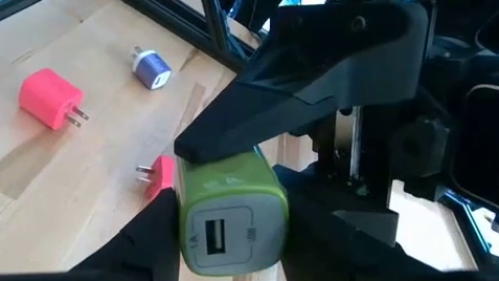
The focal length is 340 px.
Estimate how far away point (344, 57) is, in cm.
10.6
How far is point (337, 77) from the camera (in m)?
0.105
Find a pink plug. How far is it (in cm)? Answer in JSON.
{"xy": [49, 96], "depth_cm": 27.9}
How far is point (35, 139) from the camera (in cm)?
28.3
